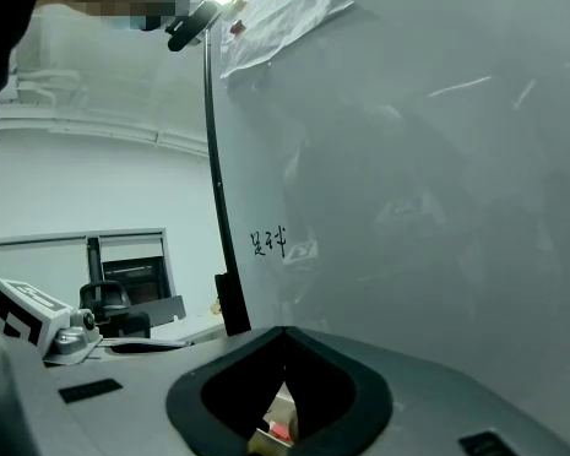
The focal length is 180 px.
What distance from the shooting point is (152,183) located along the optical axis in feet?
6.188

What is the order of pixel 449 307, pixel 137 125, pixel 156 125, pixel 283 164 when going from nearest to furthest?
pixel 449 307 → pixel 283 164 → pixel 137 125 → pixel 156 125

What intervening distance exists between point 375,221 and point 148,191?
94.22 inches

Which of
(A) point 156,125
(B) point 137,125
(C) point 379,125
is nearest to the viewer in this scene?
(C) point 379,125

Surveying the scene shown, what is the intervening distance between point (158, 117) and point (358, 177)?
296.6 cm

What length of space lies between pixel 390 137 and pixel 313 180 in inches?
2.65

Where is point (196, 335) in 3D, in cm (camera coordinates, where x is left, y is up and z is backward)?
(67.9, -80.9, -120.6)

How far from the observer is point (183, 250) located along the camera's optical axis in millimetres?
1953

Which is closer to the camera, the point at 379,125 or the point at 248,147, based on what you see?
the point at 379,125

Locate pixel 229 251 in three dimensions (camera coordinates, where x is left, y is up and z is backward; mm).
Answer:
(68, -29, -222)

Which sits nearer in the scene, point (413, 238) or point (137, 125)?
point (413, 238)

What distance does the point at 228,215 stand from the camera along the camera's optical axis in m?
0.223

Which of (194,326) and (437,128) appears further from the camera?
(194,326)

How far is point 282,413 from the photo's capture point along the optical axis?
148 millimetres

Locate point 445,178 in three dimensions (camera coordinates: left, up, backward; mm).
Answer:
(-100, 33, -93)

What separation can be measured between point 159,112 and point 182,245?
184.9 centimetres

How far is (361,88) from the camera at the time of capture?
122 mm

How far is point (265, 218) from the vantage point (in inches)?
7.29

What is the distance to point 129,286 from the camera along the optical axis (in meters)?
1.525

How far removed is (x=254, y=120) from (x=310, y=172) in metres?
0.102

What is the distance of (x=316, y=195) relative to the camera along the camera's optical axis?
0.491 feet

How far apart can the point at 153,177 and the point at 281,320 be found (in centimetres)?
242.6

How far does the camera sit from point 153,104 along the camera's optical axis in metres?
1.897
